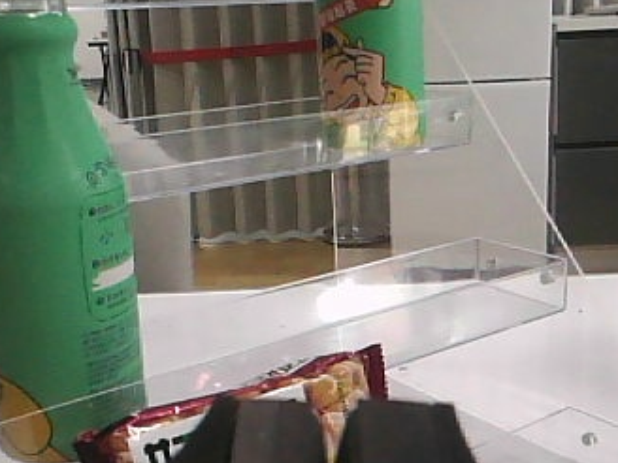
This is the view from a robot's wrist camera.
distance camera the point at (453, 339)
Use a full sentence.
=> From the viewpoint of this photo, the point at (453, 339) is 49.8 cm away.
Looking at this photo, what's the depth of the point at (605, 356)? Use a full sentence.
=> The estimated depth of the point at (605, 356) from the camera is 72.4 cm.
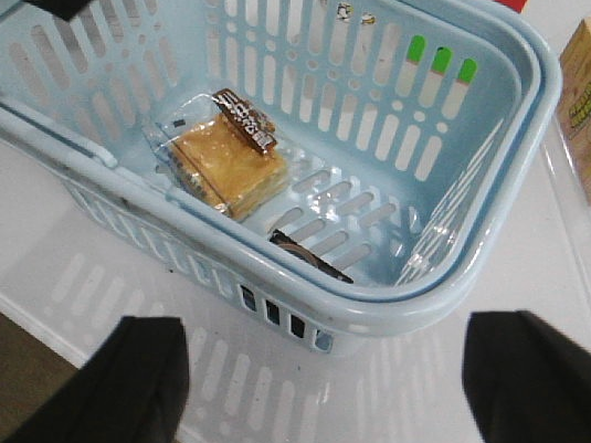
distance camera the point at (338, 193)
Use a full sentence.
=> From the viewpoint of this photo, the point at (338, 193) is 47.0 cm away.
Looking at this photo, what's the depth of the point at (191, 42)? Use a full sentence.
=> The estimated depth of the point at (191, 42) from the camera is 46.9 cm.
